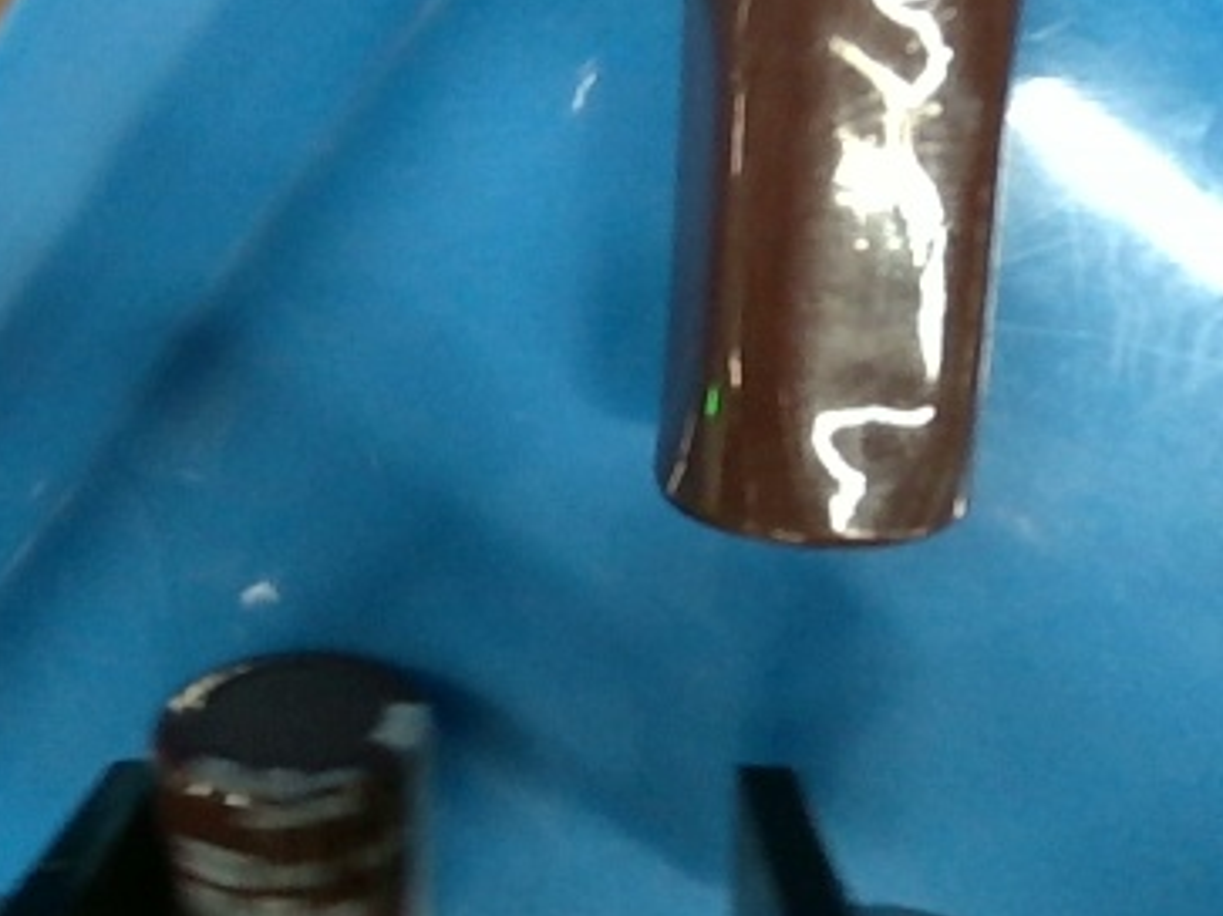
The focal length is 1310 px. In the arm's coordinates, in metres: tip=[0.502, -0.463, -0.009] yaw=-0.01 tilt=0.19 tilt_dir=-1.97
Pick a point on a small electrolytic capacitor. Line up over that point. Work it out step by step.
Small electrolytic capacitor: at (294, 897)
Spot straight below the gripper: (451, 864)
Gap right in the image ≈ -0.011 m
Gap up in the image ≈ 0.018 m (measured in the arm's xy plane; from this camera angle, the point appears below the landing spot)
Image right, in the arm's axes = (cos(yaw), sin(yaw)) = (cos(-0.01), sin(-0.01)) = (1.000, -0.010)
Image up, in the arm's axes = (-sin(yaw), cos(yaw)) = (0.010, 1.000)
Move = gap right · image right + gap up · image up = -0.011 · (1.000, -0.010) + 0.018 · (0.010, 1.000) = (-0.011, 0.018) m
New position = tip + move = (0.502, -0.463) + (-0.011, 0.018) = (0.491, -0.445) m
Distance to move = √((-0.011)² + 0.018²) = 0.021 m
Lined up to begin with (within 0.02 m)? 0.021 ≥ 0.02, so no
